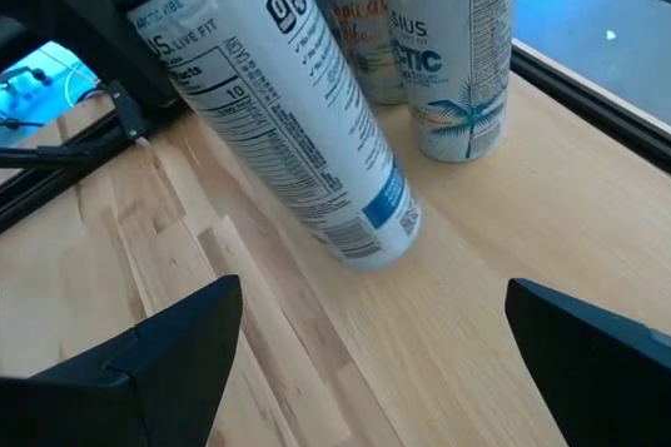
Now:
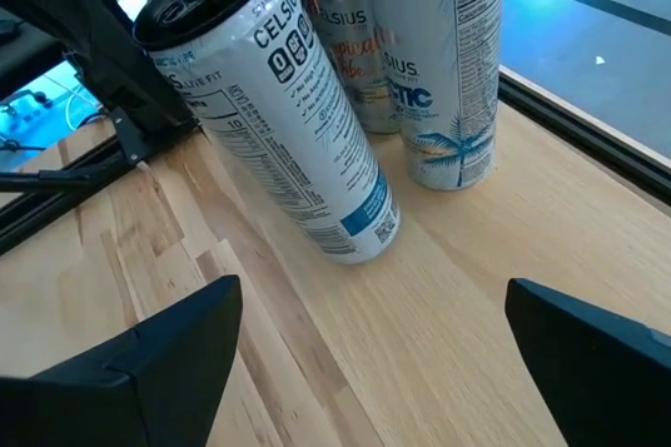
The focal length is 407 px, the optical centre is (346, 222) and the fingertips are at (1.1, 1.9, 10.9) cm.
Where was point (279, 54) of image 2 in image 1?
out of view
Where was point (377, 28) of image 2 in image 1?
out of view
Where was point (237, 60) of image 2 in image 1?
[232, 4]
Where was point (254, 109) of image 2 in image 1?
[257, 68]
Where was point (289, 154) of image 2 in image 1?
[300, 126]
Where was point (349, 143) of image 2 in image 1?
[361, 114]
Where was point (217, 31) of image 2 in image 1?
out of view
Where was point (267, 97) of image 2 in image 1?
[270, 51]
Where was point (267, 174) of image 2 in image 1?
[276, 159]
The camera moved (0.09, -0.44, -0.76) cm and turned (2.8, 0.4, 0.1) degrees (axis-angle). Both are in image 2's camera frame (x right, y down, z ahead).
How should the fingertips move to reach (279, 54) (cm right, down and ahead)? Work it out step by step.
In image 1: out of view, so can't triangulate
Depth ~ 13.3 cm
Right of the camera = (x - centre x) * depth / focal length = (279 - 346) * 13.3 / 407 = -2.2 cm
Down from the camera = (y - centre y) * depth / focal length = (54 - 222) * 13.3 / 407 = -5.5 cm
Offset = (right, down, depth) - fingertips = (-2.2, -5.5, 13.3) - (1.1, 1.9, 10.9) = (-3.3, -7.4, 2.4) cm
Between the fingers? no
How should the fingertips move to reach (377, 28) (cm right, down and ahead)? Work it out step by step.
In image 1: out of view, so can't triangulate
Depth ~ 18.6 cm
Right of the camera = (x - centre x) * depth / focal length = (377 - 346) * 18.6 / 407 = 1.4 cm
Down from the camera = (y - centre y) * depth / focal length = (28 - 222) * 18.6 / 407 = -8.9 cm
Offset = (right, down, depth) - fingertips = (1.4, -8.9, 18.6) - (1.1, 1.9, 10.9) = (0.3, -10.8, 7.7) cm
Between the fingers? no
